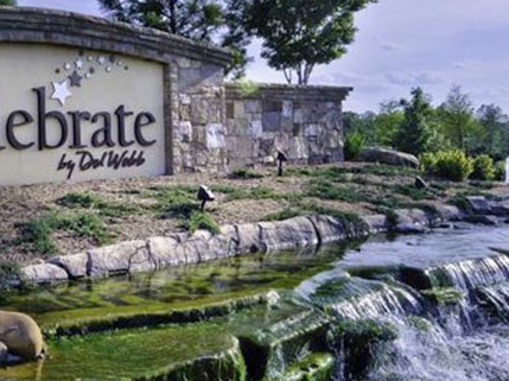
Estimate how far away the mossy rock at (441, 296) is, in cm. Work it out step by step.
Edges: (421, 296), (463, 294)
True span: about 32.9 cm
Span in pixels = sqrt((463 - 421)^2 + (296 - 294)^2) = 42 px
Focal length: about 680 px
Depth = focal length * true span / span in pixels = 680 * 32.9 / 42 = 532.7 cm
